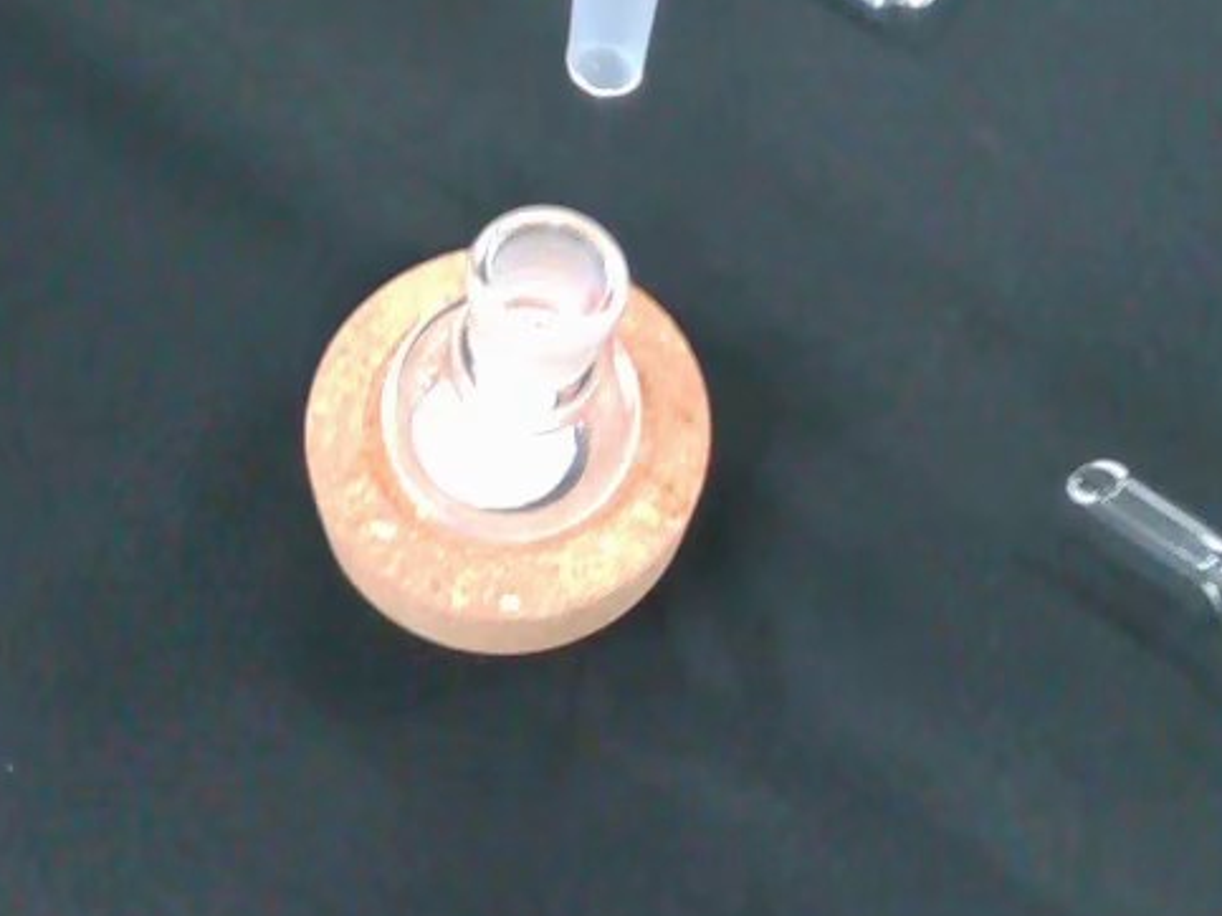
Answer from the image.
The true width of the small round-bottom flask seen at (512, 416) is 8.0 centimeters.
